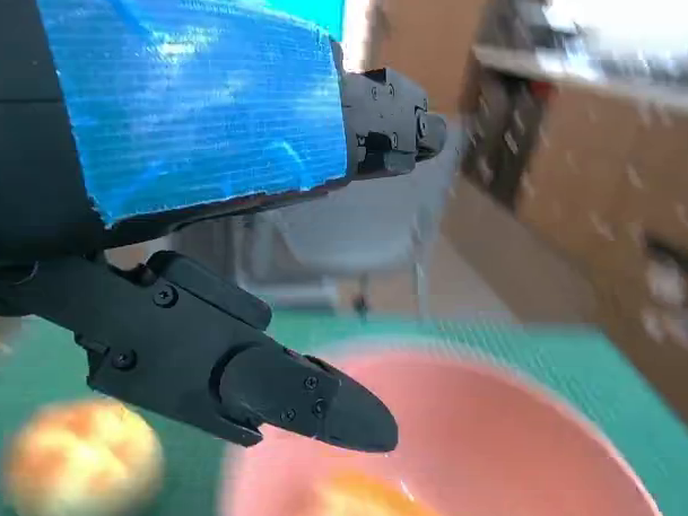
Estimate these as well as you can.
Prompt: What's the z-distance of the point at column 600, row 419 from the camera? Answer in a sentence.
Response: The point at column 600, row 419 sits 1.2 feet from the camera.

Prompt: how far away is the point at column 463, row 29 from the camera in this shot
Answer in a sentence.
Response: From the viewpoint of this photo, the point at column 463, row 29 is 8.5 feet away.

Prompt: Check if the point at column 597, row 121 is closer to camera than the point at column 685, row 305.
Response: No

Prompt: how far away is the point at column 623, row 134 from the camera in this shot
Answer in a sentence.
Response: By my estimate, the point at column 623, row 134 is 5.6 feet from the camera.

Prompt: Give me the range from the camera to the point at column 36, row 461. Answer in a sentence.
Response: The camera is separated from the point at column 36, row 461 by 0.8 feet.

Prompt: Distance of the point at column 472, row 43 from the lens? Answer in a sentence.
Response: The point at column 472, row 43 sits 8.6 feet from the camera.

